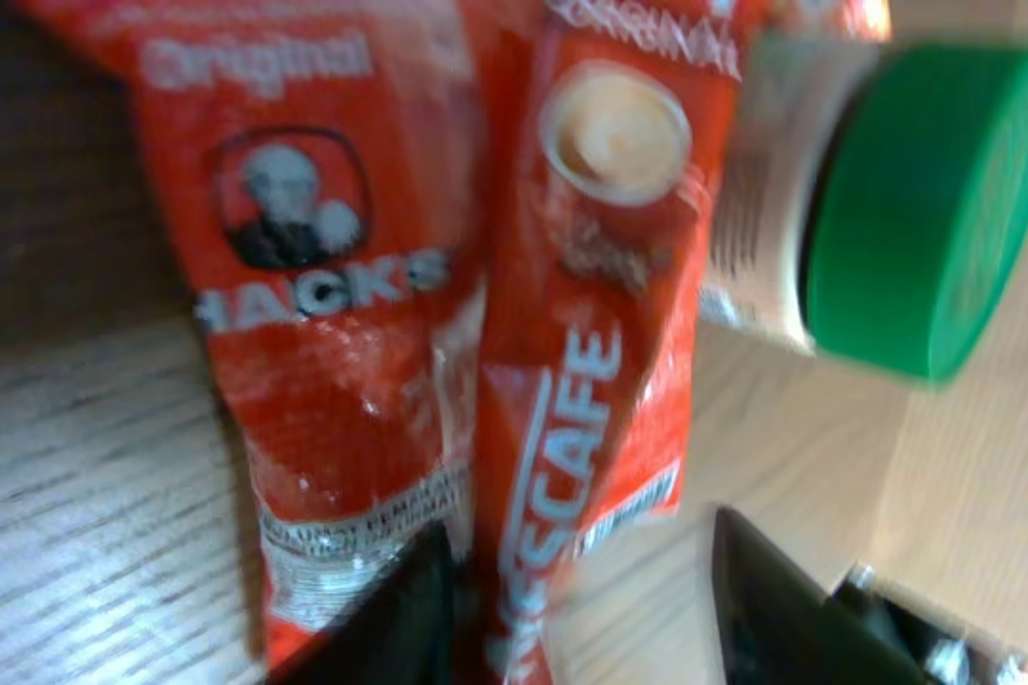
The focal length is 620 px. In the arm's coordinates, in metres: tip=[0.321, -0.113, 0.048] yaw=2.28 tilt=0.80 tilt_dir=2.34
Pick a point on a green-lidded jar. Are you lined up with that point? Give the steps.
Green-lidded jar: at (916, 200)
Spot straight below the gripper: (561, 562)
Error right in the image ≈ 0.058 m
Error up in the image ≈ 0.052 m
Image right, in the arm's axes = (cos(yaw), sin(yaw)) = (cos(2.28), sin(2.28)) = (-0.651, 0.759)
Image up, in the arm's axes = (-sin(yaw), cos(yaw)) = (-0.759, -0.651)
Move = error right × image right + error up × image up = 0.058 × (-0.651, 0.759) + 0.052 × (-0.759, -0.651) = (-0.077, 0.010) m
New position = tip + move = (0.321, -0.113) + (-0.077, 0.010) = (0.244, -0.103) m
Distance to move = √((-0.077)² + 0.010²) = 0.078 m
Lined up (within 0.02 m)? 0.078 ≥ 0.02, so no
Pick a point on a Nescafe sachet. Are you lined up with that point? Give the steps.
Nescafe sachet: at (583, 326)
Spot straight below the gripper: (561, 562)
Error right in the image ≈ 0.006 m
Error up in the image ≈ 0.037 m
Image right, in the arm's axes = (cos(yaw), sin(yaw)) = (cos(2.28), sin(2.28)) = (-0.651, 0.759)
Image up, in the arm's axes = (-sin(yaw), cos(yaw)) = (-0.759, -0.651)
Move = error right × image right + error up × image up = 0.006 × (-0.651, 0.759) + 0.037 × (-0.759, -0.651) = (-0.032, -0.020) m
New position = tip + move = (0.321, -0.113) + (-0.032, -0.020) = (0.289, -0.133) m
Distance to move = √((-0.032)² + (-0.020)²) = 0.038 m
Lined up (within 0.02 m)? 0.038 ≥ 0.02, so no
